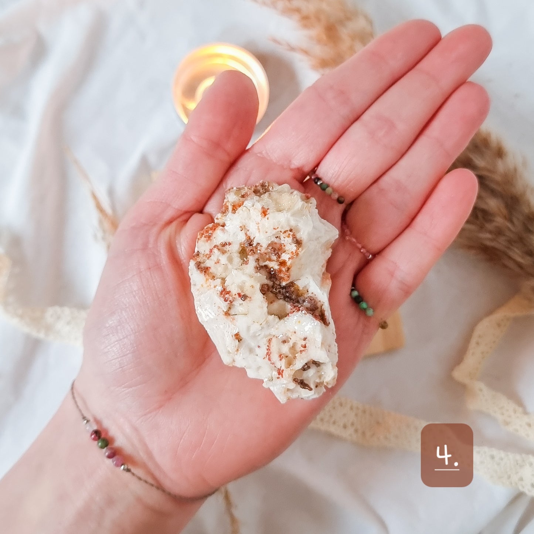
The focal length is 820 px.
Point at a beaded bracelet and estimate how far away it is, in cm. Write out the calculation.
Location: (119, 458)
Edge pixels: (70, 394), (193, 501)
Apparent size = √((193 - 70)² + (501 - 394)²) = 163 px
Actual size ≈ 5.4 cm
Distance from the camera = focal length × actual size / apparent size = 820 × 5.4 / 163 = 27.2 cm
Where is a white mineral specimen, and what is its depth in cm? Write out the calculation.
Location: (269, 289)
Edge pixels: (248, 188), (291, 397)
Apparent size = √((291 - 248)² + (397 - 188)²) = 213 px
Actual size ≈ 6.4 cm
Distance from the camera = focal length × actual size / apparent size = 820 × 6.4 / 213 = 24.6 cm
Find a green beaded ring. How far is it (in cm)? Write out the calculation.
Location: (364, 306)
Edge pixels: (350, 288), (385, 328)
Apparent size = √((385 - 350)² + (328 - 288)²) = 53 px
Actual size ≈ 1.8 cm
Distance from the camera = focal length × actual size / apparent size = 820 × 1.8 / 53 = 27.8 cm
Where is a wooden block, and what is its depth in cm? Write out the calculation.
Location: (387, 337)
Edge pixels: (369, 356), (401, 320)
Apparent size = √((401 - 369)² + (356 - 320)²) = 48 px
Actual size ≈ 1.9 cm
Distance from the camera = focal length × actual size / apparent size = 820 × 1.9 / 48 = 32.5 cm
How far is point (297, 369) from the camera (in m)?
0.24
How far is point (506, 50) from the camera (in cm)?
32.9
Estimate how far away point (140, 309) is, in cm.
26.2
